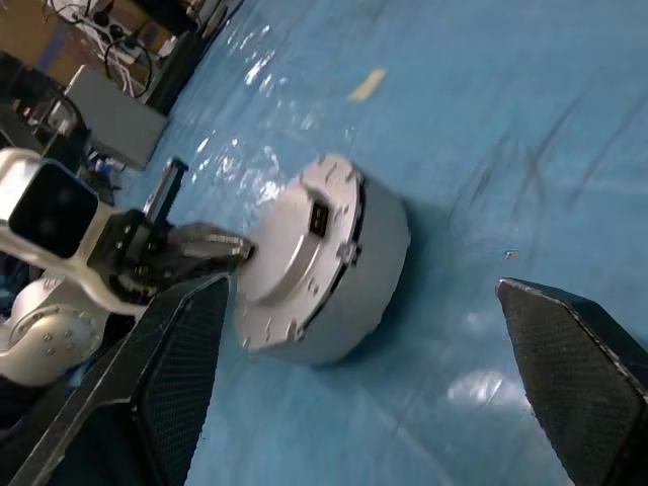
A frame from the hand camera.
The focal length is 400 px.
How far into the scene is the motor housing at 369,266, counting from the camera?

About 6.0 inches.

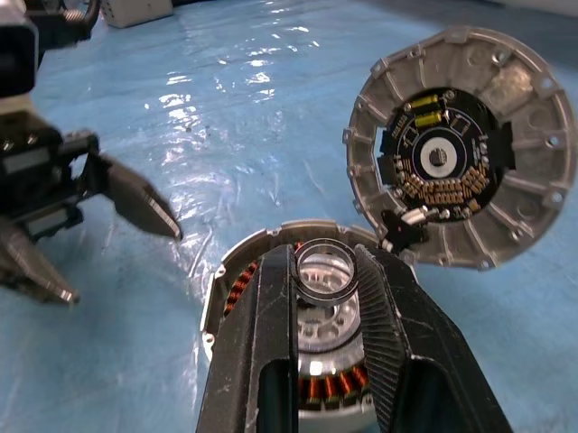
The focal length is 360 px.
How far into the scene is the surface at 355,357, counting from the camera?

About 5.2 inches.

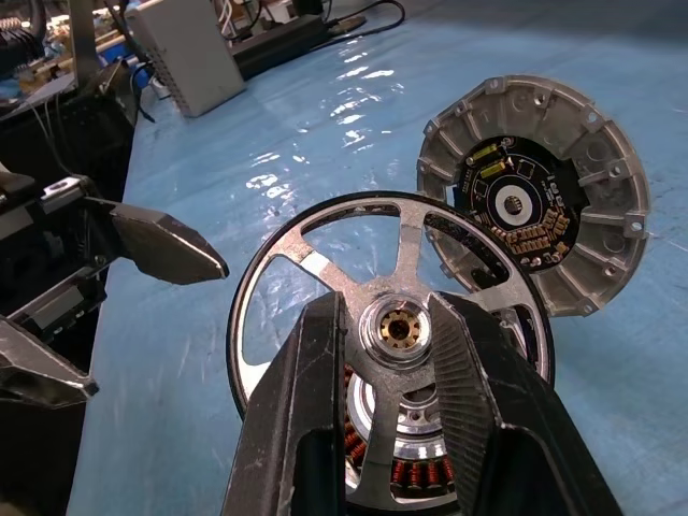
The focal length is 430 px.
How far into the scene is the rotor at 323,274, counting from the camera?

About 4.2 inches.

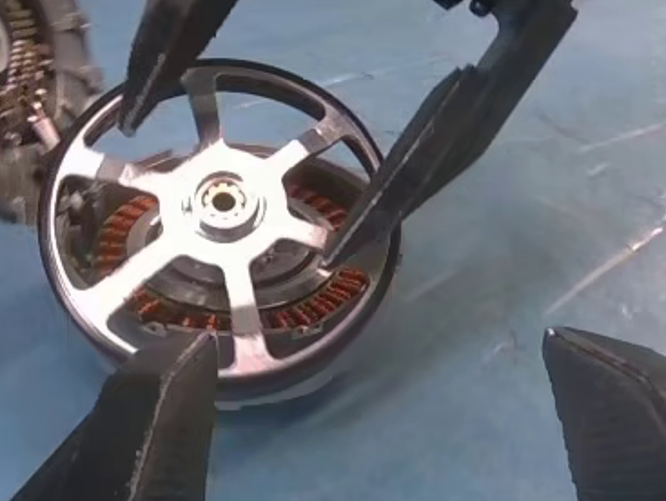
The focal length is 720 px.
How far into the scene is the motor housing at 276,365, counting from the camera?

About 6.2 inches.

